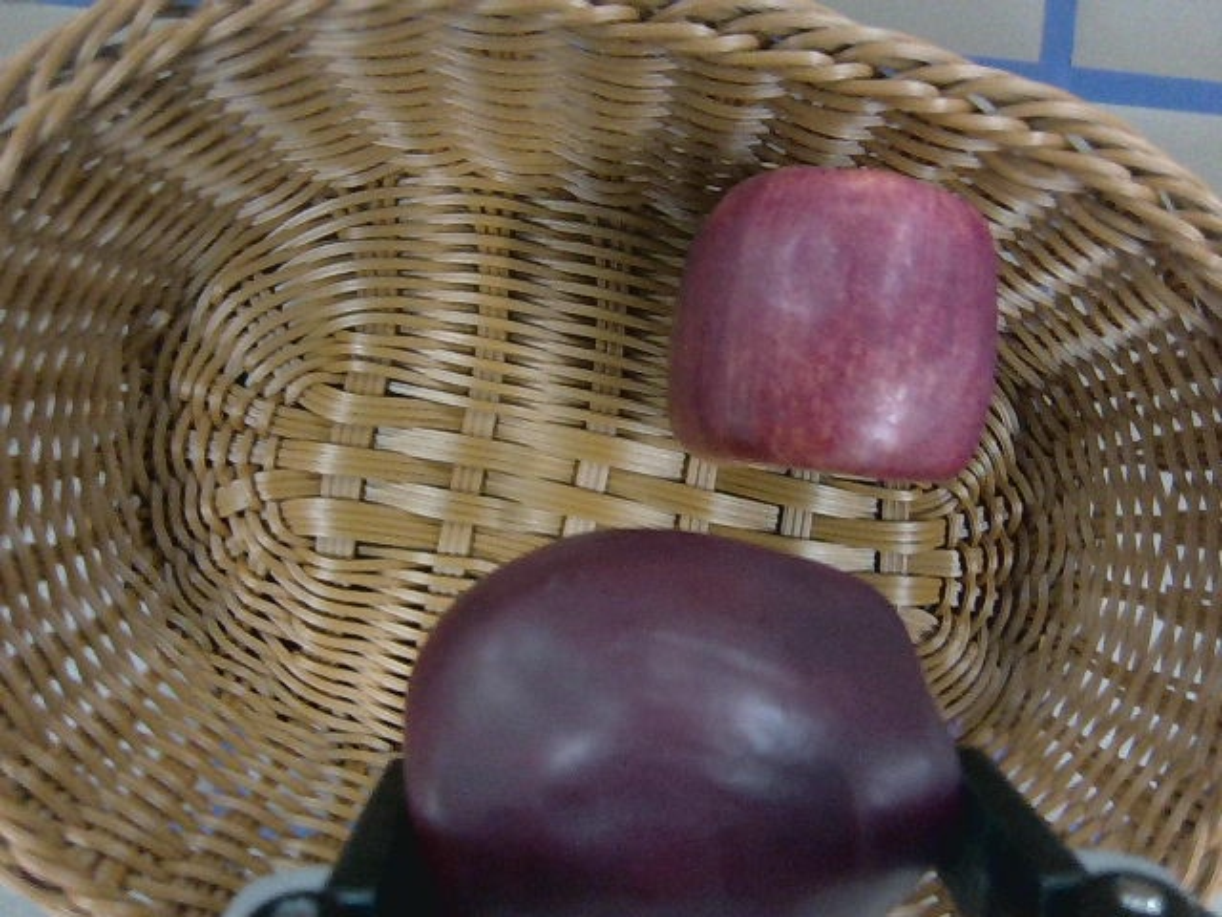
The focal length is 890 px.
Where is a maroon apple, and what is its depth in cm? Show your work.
Location: (833, 344)
Opposite edges: (680, 301), (995, 337)
Size in pixels = sqrt((995 - 680)^2 + (337 - 301)^2) = 317 px
Real size: about 6.8 cm
Depth = focal length * real size / size in pixels = 890 * 6.8 / 317 = 19.1 cm
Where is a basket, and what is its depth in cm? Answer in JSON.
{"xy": [340, 258], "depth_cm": 24.0}
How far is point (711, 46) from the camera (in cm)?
18.5
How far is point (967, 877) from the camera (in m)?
0.133
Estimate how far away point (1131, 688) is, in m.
0.246
